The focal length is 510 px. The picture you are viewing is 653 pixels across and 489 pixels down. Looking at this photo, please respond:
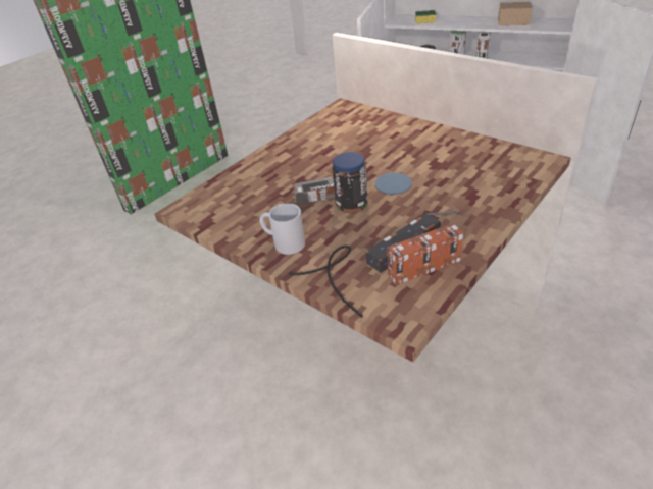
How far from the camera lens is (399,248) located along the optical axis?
107.8 cm

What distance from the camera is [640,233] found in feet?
6.854

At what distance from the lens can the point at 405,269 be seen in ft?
3.579

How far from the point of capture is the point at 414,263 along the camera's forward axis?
1.091m

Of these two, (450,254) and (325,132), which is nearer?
(450,254)

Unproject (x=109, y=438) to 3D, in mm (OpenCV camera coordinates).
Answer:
(-678, 608, 1592)

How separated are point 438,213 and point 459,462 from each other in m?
0.716

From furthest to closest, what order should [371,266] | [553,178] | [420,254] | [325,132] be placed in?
[325,132] > [553,178] > [371,266] > [420,254]

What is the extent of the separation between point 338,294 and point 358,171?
32.9 cm

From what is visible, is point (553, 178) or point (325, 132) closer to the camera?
point (553, 178)

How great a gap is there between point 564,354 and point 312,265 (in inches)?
39.61

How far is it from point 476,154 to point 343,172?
474mm

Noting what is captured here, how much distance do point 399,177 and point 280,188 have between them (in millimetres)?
337

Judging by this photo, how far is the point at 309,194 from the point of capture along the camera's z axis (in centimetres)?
136.0

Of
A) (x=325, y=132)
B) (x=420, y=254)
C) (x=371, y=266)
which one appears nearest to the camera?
(x=420, y=254)

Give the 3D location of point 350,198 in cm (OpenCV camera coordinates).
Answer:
(6.1, -11.7, 128.6)

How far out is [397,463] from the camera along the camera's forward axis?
1.451m

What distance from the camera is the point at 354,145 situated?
1592mm

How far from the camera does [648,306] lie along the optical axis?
5.905ft

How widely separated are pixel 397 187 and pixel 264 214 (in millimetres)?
390

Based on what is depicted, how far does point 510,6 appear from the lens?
2.248 m

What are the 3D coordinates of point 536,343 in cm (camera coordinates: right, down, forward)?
(70.8, 33.6, 172.0)
